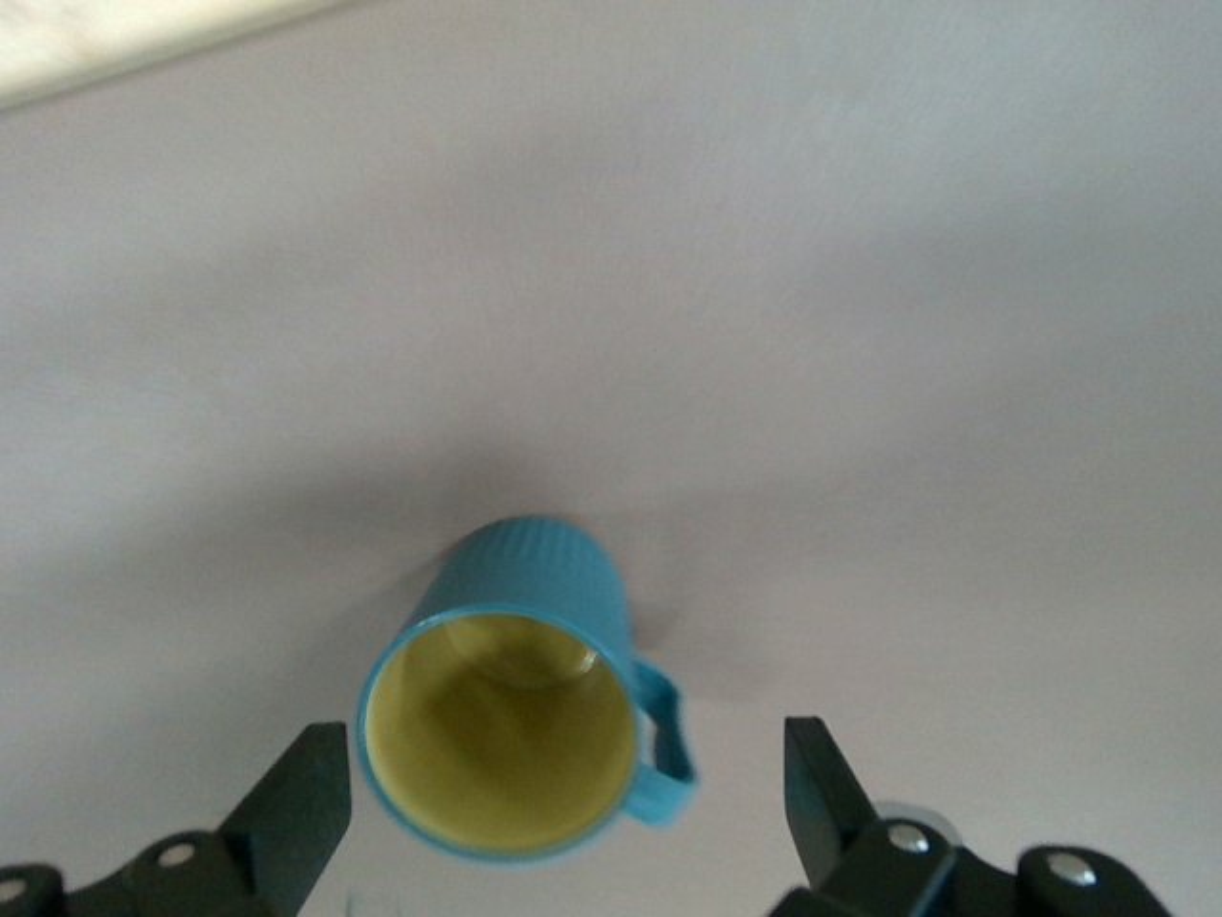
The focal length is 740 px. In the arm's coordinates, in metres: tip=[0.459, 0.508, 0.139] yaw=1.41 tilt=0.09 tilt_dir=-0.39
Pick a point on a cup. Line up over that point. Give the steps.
Cup: pixel (506, 698)
Going straight down, the gripper lands at: (578, 646)
Gap right in the image ≈ -0.031 m
Gap up in the image ≈ -0.051 m
Image right, in the arm's axes = (cos(yaw), sin(yaw)) = (cos(1.41), sin(1.41)) = (0.160, 0.987)
Image up, in the arm's axes = (-sin(yaw), cos(yaw)) = (-0.987, 0.160)
Move = gap right * image right + gap up * image up = -0.031 * (0.160, 0.987) + (-0.051) * (-0.987, 0.160) = (0.045, -0.039) m
Goal = tip + move = (0.459, 0.508) + (0.045, -0.039) = (0.504, 0.469) m
Length of the move = sqrt(0.045^2 + (-0.039)^2) = 0.060 m
Lined up already (within 0.02 m)? 0.060 >= 0.02, so no
